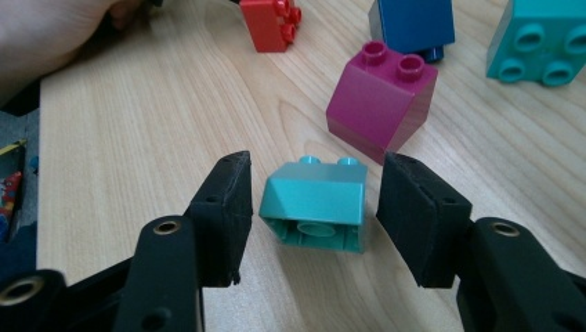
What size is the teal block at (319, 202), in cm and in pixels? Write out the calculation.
Real span ≈ 3.1 cm
Edges: (263, 200), (364, 205)
Span in the image = sqrt((364 - 263)^2 + (205 - 200)^2) = 101 px
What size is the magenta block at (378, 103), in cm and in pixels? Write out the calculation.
Real span ≈ 4.2 cm
Edges: (352, 144), (411, 53)
Span in the image = sqrt((411 - 352)^2 + (144 - 53)^2) = 108 px
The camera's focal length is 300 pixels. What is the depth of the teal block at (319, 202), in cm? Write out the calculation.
Distance from the camera = focal length * real span / span in the image = 300 * 3.1 / 101 = 9.2 cm
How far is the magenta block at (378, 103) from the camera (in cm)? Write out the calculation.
Distance from the camera = focal length * real span / span in the image = 300 * 4.2 / 108 = 11.7 cm
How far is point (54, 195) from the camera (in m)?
0.160
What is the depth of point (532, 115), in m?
0.124
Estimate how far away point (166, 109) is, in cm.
17.6
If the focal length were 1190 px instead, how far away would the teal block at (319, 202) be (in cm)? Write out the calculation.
Distance from the camera = focal length * real span / span in the image = 1190 * 3.1 / 101 = 36.5 cm
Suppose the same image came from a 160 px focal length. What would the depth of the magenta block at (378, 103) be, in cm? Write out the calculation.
Distance from the camera = focal length * real span / span in the image = 160 * 4.2 / 108 = 6.2 cm
